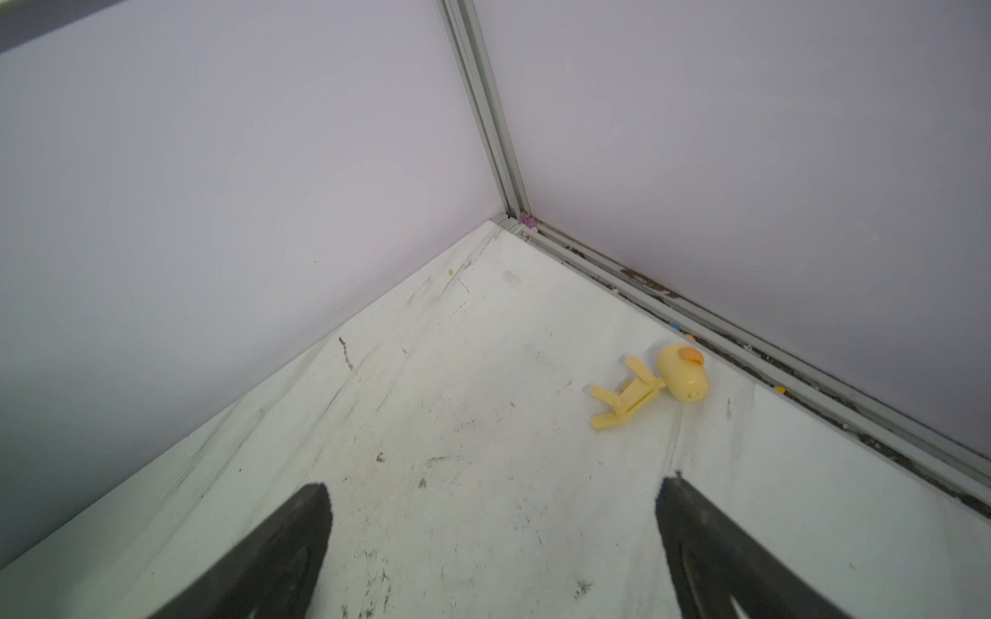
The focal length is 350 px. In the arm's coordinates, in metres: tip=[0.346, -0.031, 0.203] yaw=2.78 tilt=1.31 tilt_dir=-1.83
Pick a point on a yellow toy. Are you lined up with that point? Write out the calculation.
Yellow toy: pixel (665, 383)
Going straight down, the gripper lands at: (593, 611)
Gap right in the picture ≈ 0.087 m
Gap up in the picture ≈ 0.124 m
Picture right, in the arm's axes = (cos(yaw), sin(yaw)) = (cos(2.78), sin(2.78)) = (-0.935, 0.354)
Picture up, in the arm's axes = (-sin(yaw), cos(yaw)) = (-0.354, -0.935)
Move = gap right × picture right + gap up × picture up = 0.087 × (-0.935, 0.354) + 0.124 × (-0.354, -0.935) = (-0.125, -0.085) m
New position = tip + move = (0.346, -0.031) + (-0.125, -0.085) = (0.221, -0.116) m
Length of the move = √((-0.125)² + (-0.085)²) = 0.151 m
Lined up (within 0.02 m)? 0.151 ≥ 0.02, so no
